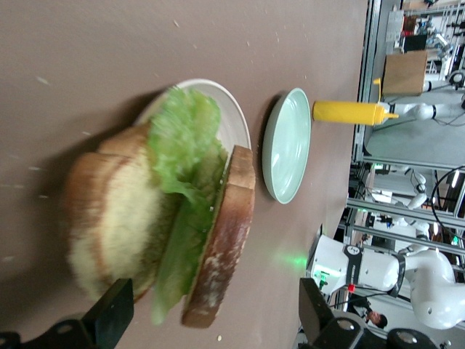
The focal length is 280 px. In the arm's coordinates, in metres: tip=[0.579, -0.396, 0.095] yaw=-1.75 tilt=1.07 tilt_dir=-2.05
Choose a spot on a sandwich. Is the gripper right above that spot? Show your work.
Sandwich: at (158, 203)
Spot straight below the gripper: (152, 258)
Error right in the image ≈ 0.009 m
Error up in the image ≈ 0.038 m
Image right, in the arm's axes = (cos(yaw), sin(yaw)) = (cos(-1.75), sin(-1.75)) = (-0.178, -0.984)
Image up, in the arm's axes = (-sin(yaw), cos(yaw)) = (0.984, -0.178)
Move = error right · image right + error up · image up = 0.009 · (-0.178, -0.984) + 0.038 · (0.984, -0.178) = (0.036, -0.016) m
Goal = tip + move = (0.579, -0.396) + (0.036, -0.016) = (0.615, -0.412) m
Distance to move = √(0.036² + (-0.016)²) = 0.039 m
Lined up (within 0.02 m)? 0.039 ≥ 0.02, so no
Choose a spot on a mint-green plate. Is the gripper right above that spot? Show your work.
Mint-green plate: at (286, 139)
Spot straight below the gripper: (152, 258)
Error right in the image ≈ 0.384 m
Error up in the image ≈ -0.001 m
Image right, in the arm's axes = (cos(yaw), sin(yaw)) = (cos(-1.75), sin(-1.75)) = (-0.178, -0.984)
Image up, in the arm's axes = (-sin(yaw), cos(yaw)) = (0.984, -0.178)
Move = error right · image right + error up · image up = 0.384 · (-0.178, -0.984) + (-0.001) · (0.984, -0.178) = (-0.069, -0.378) m
Goal = tip + move = (0.579, -0.396) + (-0.069, -0.378) = (0.510, -0.774) m
Distance to move = √((-0.069)² + (-0.378)²) = 0.384 m
Lined up (within 0.02 m)? 0.384 ≥ 0.02, so no
